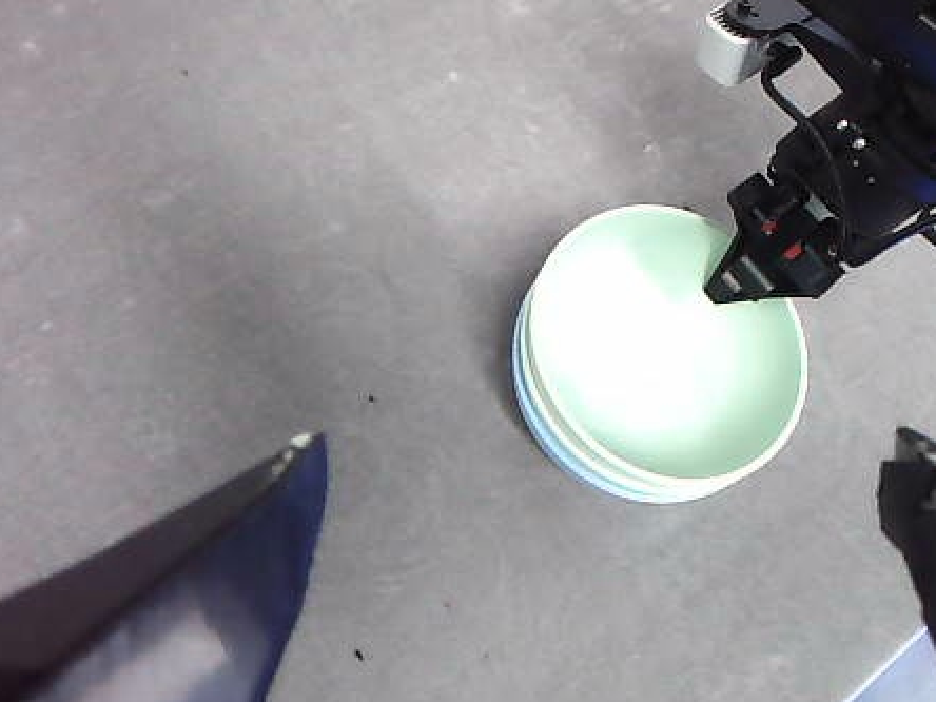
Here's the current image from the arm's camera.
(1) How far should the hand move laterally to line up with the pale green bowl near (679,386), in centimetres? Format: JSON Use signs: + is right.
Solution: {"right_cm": 3.9}
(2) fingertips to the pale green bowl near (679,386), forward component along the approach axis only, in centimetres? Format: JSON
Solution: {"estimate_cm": 34.5}
